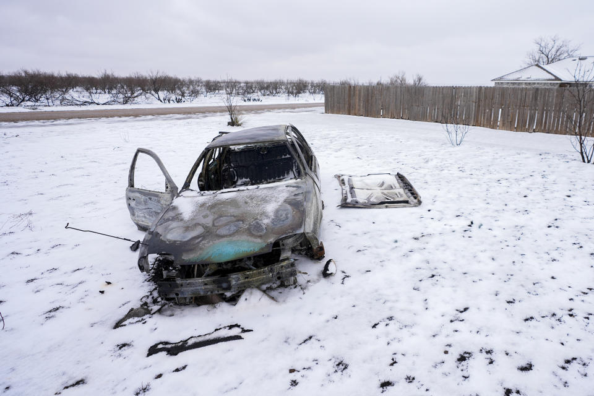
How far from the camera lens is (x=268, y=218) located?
2863 mm

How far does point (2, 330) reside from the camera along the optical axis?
8.68 feet

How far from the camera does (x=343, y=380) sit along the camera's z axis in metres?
2.03

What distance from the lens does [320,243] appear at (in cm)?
303

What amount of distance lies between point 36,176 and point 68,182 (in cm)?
127

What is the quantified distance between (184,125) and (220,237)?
12836mm

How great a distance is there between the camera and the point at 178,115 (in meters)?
18.0

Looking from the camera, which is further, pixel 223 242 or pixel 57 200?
pixel 57 200

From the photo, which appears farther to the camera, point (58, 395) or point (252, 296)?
point (252, 296)

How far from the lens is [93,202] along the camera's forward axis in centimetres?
547

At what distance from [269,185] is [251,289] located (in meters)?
1.27

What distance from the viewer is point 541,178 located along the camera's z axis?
18.7ft

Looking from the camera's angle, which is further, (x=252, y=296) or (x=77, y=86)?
(x=77, y=86)

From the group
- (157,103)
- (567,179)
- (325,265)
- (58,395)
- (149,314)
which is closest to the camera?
(58,395)

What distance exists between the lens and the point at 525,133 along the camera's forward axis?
10461mm

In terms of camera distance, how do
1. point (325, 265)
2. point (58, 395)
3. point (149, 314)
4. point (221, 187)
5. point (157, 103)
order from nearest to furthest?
1. point (58, 395)
2. point (149, 314)
3. point (325, 265)
4. point (221, 187)
5. point (157, 103)

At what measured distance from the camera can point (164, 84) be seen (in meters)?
31.7

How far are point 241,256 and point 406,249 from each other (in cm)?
209

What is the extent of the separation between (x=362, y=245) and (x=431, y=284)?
962 mm

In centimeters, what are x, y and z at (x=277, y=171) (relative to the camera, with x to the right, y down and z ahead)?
(-32, -44, 488)

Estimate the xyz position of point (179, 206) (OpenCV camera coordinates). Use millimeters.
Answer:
(-1311, 93, 3268)

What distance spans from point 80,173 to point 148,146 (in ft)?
9.23

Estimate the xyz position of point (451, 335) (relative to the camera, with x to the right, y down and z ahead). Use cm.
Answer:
(123, 109, 233)
